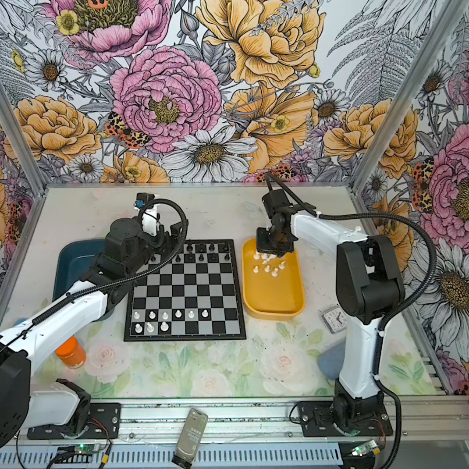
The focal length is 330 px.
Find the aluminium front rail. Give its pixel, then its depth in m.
(259, 420), 0.771 m
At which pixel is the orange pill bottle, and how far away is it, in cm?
(71, 351), 75.8 cm
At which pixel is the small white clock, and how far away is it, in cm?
(333, 318), 88.9 cm
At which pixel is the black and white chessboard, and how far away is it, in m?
(197, 296), 0.934 m
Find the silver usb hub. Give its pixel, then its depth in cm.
(191, 438), 69.7 cm
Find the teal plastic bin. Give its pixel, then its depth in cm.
(73, 257), 96.1 cm
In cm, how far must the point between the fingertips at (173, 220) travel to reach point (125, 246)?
22.1
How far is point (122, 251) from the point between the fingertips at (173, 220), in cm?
22.7
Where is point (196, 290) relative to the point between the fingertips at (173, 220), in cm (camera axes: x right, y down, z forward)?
6.0, 20.0, 12.8
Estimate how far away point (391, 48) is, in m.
0.903
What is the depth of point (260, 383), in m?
0.812
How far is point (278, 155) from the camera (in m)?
1.183
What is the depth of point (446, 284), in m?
0.861
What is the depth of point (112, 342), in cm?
87.4
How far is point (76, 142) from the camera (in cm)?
113.5
